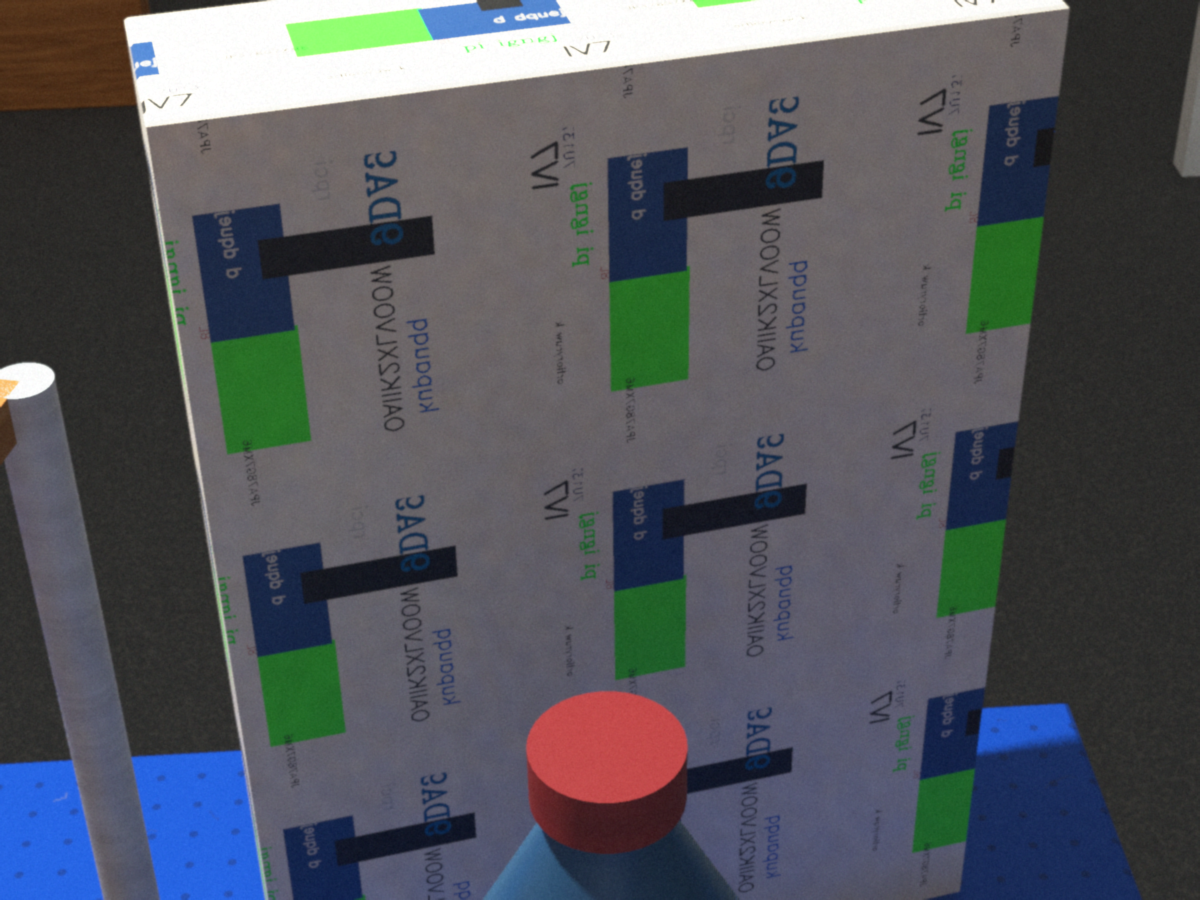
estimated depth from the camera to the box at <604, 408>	47.8 cm
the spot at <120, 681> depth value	178.0 cm
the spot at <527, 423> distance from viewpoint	47.5 cm
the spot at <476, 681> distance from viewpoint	51.5 cm
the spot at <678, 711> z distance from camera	54.0 cm
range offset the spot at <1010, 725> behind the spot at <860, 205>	20.9 cm
